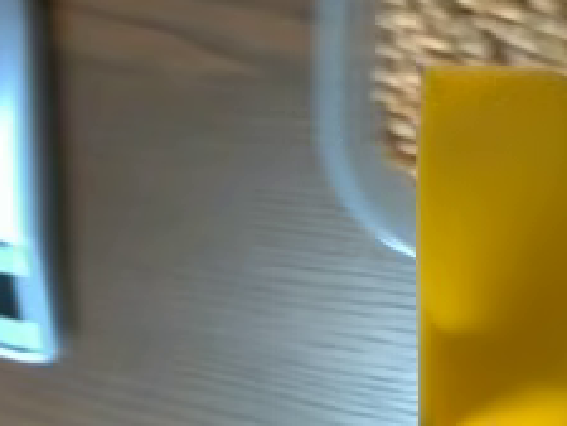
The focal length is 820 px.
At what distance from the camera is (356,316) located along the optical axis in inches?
12.85

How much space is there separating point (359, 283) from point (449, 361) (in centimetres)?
22.2

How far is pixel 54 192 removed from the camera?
0.371m

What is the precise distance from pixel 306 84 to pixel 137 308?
0.131 meters

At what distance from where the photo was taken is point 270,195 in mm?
327

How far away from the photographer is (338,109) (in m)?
0.230

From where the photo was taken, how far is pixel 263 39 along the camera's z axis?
12.21 inches

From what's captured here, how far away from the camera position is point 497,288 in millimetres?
101

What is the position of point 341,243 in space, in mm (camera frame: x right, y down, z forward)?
(24, 12, 320)

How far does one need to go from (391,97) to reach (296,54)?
78 mm

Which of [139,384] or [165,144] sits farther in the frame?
[139,384]

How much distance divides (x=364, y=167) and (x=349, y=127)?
0.012 metres

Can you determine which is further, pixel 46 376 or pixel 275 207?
pixel 46 376

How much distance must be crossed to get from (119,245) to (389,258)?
0.397 feet

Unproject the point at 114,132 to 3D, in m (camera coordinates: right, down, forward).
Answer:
(-0.067, -0.033, 0.349)

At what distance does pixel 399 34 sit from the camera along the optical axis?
0.232 m

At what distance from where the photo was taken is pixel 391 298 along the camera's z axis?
31.8 cm

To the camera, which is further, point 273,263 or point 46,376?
point 46,376

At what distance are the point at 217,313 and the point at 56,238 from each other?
81 millimetres

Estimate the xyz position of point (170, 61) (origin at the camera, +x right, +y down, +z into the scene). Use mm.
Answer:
(-42, -59, 329)

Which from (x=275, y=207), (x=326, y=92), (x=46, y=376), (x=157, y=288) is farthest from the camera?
(x=46, y=376)

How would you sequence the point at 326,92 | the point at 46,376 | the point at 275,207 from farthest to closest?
the point at 46,376 > the point at 275,207 > the point at 326,92

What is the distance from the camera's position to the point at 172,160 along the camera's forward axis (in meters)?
0.342
